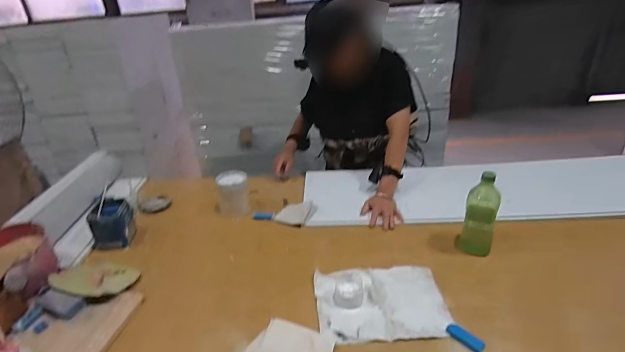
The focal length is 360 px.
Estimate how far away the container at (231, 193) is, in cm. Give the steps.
Endpoints: (231, 170), (232, 216)
Physical size ≈ 14.9 cm
Size in the image = √((232 − 231)² + (216 − 170)²) = 46 px
Distance from the camera = focal length × physical size / size in the image = 360 × 14.9 / 46 = 116.6 cm
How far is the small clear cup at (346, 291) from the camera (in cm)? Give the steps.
Endpoints: (348, 273), (348, 309)
Physical size ≈ 8.0 cm
Size in the image = 309 − 273 = 36 px
Distance from the camera = focal length × physical size / size in the image = 360 × 8.0 / 36 = 80.0 cm
